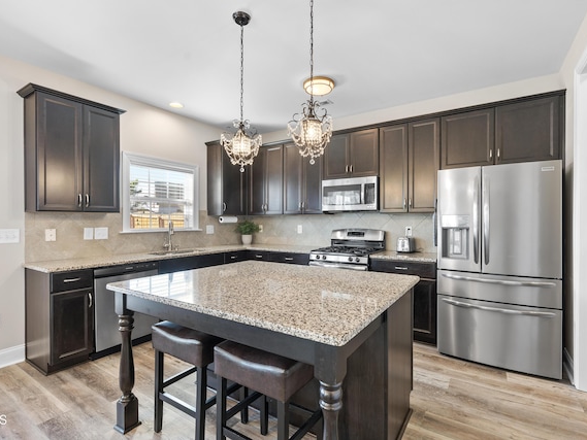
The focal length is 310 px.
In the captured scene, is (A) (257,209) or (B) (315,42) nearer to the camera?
(B) (315,42)

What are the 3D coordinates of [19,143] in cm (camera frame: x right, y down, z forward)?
(-246, -68, 290)

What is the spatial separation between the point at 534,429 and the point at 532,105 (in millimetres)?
2630

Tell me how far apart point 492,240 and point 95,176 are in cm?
376

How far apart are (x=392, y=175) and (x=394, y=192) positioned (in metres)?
0.19

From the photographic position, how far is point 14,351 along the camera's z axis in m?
2.86

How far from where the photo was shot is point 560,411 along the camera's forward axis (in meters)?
2.04

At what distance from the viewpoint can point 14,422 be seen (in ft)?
6.63

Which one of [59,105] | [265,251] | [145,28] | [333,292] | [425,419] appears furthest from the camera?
[265,251]

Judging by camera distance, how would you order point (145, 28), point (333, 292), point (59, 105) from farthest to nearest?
1. point (59, 105)
2. point (145, 28)
3. point (333, 292)

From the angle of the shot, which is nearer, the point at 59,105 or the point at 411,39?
the point at 411,39

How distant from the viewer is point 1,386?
245 cm

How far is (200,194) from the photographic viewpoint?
15.0 ft

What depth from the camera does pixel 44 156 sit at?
2.81 metres

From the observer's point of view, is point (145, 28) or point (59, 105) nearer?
point (145, 28)

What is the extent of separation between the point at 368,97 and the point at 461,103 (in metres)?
1.03

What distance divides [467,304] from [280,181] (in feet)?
9.31

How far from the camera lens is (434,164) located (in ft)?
10.9

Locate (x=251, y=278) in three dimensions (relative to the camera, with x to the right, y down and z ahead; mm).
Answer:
(-274, 385, 2059)

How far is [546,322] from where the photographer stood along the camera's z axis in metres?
2.47

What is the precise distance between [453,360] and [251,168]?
362 cm

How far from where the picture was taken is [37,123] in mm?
2772

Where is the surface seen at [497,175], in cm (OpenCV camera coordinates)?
(176, -38, 265)
